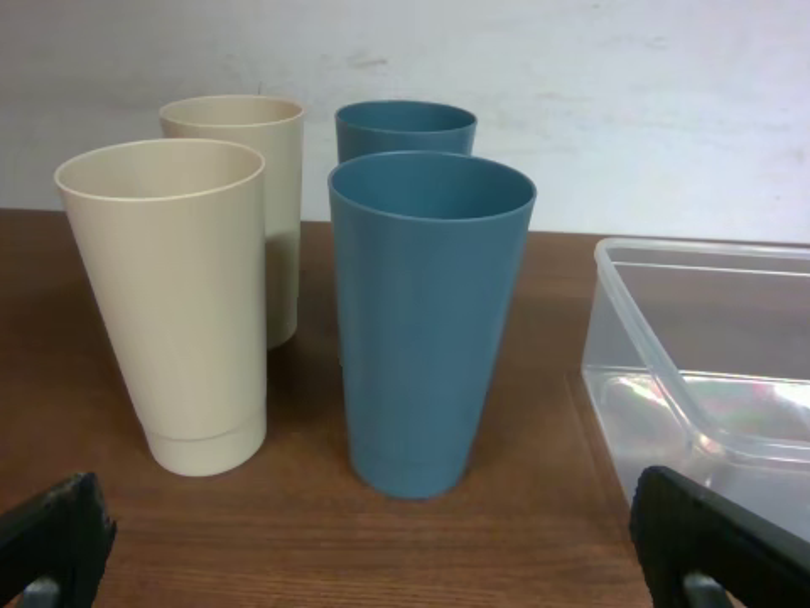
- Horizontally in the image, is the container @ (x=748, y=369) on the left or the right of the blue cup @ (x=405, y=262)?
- right
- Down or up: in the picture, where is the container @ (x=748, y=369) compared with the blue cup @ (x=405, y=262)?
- down
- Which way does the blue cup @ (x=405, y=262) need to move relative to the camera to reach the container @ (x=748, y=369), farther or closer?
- farther
